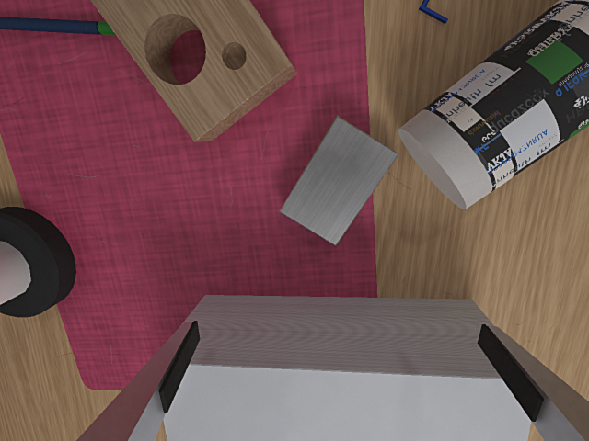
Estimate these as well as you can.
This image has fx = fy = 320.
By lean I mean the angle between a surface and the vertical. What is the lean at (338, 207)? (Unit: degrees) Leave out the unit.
90
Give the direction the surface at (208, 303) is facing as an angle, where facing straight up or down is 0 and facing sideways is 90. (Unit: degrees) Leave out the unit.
90
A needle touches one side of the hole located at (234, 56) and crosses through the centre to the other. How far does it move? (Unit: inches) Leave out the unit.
0.6
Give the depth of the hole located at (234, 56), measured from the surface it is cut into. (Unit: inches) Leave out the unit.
0.3
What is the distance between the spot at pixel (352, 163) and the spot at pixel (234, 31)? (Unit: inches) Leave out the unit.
3.9
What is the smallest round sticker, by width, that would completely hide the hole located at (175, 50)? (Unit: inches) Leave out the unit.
1.4
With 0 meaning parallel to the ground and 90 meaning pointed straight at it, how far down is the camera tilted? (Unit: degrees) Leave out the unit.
73
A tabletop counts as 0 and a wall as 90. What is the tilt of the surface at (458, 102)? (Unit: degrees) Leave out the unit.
53
